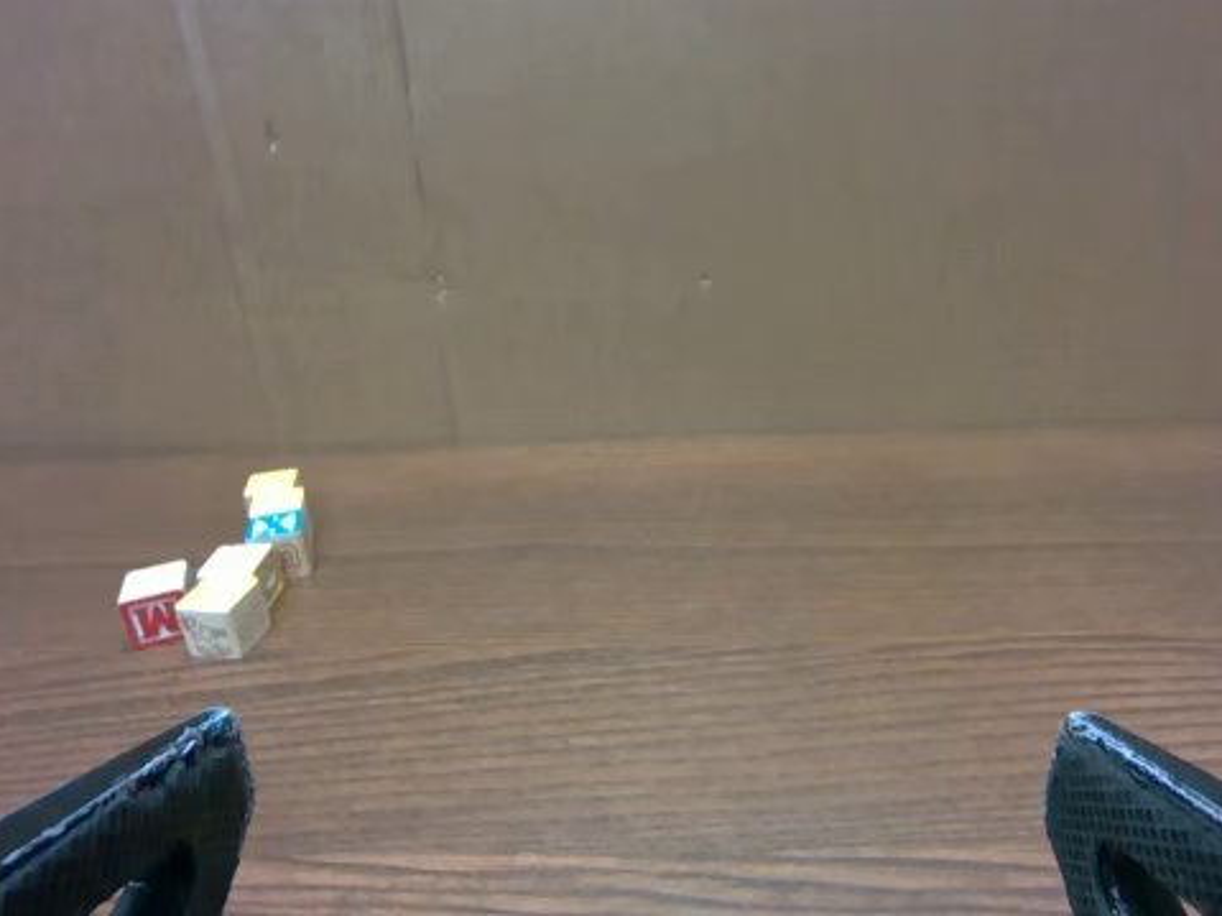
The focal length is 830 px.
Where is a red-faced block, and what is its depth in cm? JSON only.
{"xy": [154, 585], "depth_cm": 42.4}
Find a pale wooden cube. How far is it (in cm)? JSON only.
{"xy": [223, 608], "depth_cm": 40.4}
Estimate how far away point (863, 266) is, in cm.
57.8
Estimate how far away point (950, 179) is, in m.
0.551
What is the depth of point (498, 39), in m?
0.527
